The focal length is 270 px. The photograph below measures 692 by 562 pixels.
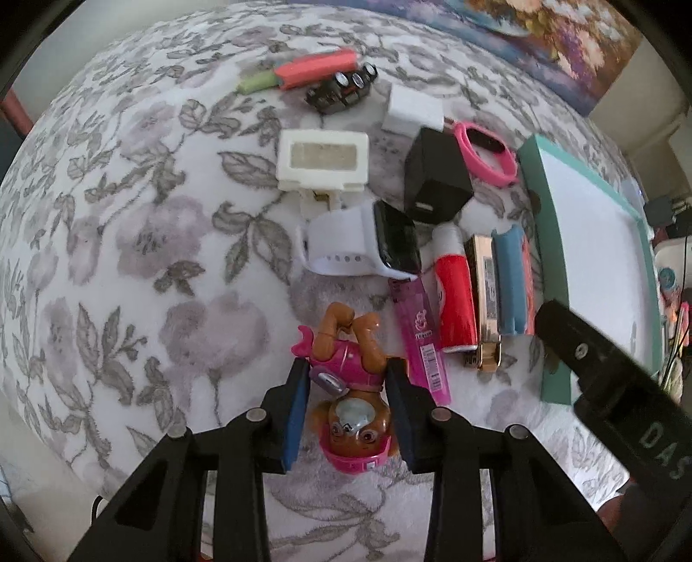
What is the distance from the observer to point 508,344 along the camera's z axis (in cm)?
15.2

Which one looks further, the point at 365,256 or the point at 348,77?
the point at 348,77

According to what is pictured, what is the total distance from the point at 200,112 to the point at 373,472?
0.945 feet

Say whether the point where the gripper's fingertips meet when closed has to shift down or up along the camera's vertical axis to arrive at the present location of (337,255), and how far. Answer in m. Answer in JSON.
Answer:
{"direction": "up", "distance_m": 0.051}

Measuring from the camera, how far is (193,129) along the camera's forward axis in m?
0.152

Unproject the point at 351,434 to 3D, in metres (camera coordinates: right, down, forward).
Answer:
(0.003, 0.056, 0.098)

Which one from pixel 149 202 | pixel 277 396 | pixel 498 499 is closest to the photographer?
pixel 498 499

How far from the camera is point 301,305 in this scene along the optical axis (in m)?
0.140

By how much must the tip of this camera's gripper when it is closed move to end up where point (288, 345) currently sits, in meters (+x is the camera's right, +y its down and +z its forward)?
(-0.029, -0.010, 0.005)

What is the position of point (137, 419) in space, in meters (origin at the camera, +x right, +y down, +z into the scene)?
(-0.128, 0.076, 0.114)

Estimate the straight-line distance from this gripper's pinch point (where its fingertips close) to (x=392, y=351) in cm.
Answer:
2.9

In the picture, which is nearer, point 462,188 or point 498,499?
point 498,499

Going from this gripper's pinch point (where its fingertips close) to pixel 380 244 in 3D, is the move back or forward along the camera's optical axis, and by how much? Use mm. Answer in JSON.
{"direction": "back", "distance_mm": 31}

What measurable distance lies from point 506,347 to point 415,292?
0.080m

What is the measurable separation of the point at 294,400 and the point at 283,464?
2.5 cm

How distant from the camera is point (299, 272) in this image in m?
0.143

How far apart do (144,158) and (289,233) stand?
0.146 meters

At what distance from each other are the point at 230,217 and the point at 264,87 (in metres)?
0.128

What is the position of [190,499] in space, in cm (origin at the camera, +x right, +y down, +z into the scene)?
(-4.1, 5.4, 4.6)

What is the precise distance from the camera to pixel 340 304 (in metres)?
0.119

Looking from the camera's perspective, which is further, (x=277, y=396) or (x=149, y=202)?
(x=149, y=202)

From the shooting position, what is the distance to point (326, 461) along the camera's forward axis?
0.412ft

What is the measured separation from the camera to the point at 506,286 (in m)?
0.130

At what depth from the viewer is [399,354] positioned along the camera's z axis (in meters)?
0.141

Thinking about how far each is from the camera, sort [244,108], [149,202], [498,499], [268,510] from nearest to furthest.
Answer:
1. [498,499]
2. [268,510]
3. [149,202]
4. [244,108]

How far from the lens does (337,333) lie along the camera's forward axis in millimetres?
117
